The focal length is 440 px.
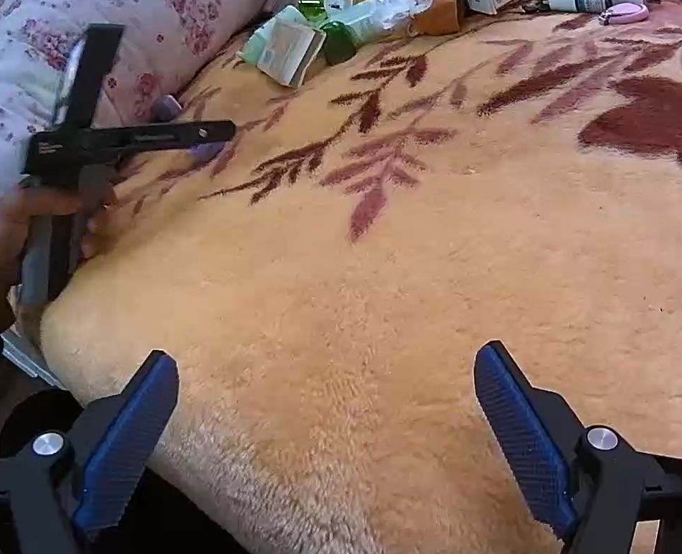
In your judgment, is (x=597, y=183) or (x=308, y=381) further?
(x=597, y=183)

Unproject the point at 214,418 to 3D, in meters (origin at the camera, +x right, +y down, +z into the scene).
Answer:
(-0.052, 0.060, 0.170)

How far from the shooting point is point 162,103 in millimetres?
500

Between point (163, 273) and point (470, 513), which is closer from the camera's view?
point (470, 513)

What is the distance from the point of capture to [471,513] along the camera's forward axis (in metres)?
0.110

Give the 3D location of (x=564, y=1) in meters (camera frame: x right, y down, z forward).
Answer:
(0.217, -0.256, 0.314)

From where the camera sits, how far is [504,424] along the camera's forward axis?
9.8 centimetres

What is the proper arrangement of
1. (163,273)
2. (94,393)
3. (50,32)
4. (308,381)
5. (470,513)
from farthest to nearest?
1. (50,32)
2. (163,273)
3. (94,393)
4. (308,381)
5. (470,513)

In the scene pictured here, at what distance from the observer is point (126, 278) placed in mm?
274

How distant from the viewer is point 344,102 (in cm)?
34.3

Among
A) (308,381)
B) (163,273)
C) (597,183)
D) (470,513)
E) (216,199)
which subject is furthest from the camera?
(216,199)

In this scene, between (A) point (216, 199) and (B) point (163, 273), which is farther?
(A) point (216, 199)

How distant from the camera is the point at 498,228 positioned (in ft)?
0.630

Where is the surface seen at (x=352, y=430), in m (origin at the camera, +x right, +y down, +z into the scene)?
(0.004, 0.052, 0.142)

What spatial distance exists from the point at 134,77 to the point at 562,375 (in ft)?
1.738

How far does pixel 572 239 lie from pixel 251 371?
0.148 metres

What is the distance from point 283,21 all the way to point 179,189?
9.51 inches

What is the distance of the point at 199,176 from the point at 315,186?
5.43 inches

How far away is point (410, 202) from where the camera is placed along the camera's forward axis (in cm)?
23.2

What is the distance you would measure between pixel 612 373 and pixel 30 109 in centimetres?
49.5

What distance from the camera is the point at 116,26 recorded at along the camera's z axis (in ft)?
0.818

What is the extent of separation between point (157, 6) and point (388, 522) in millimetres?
572

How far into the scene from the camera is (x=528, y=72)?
10.77 inches
